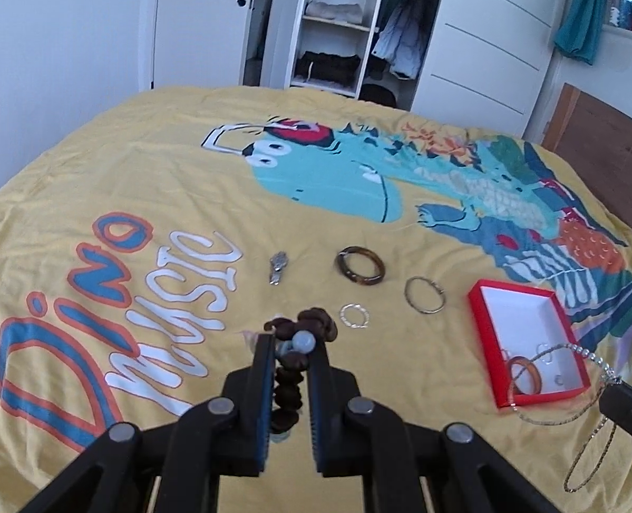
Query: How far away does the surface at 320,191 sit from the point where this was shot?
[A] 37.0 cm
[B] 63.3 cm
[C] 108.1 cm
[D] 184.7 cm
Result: [B] 63.3 cm
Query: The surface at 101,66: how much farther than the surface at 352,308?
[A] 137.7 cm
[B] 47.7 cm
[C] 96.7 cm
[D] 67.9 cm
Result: [C] 96.7 cm
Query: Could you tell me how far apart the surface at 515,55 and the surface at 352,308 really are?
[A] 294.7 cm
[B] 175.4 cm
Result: [B] 175.4 cm
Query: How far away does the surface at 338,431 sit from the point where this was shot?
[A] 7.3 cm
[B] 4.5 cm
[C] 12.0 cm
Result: [A] 7.3 cm
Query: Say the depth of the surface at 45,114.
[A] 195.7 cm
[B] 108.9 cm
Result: [B] 108.9 cm
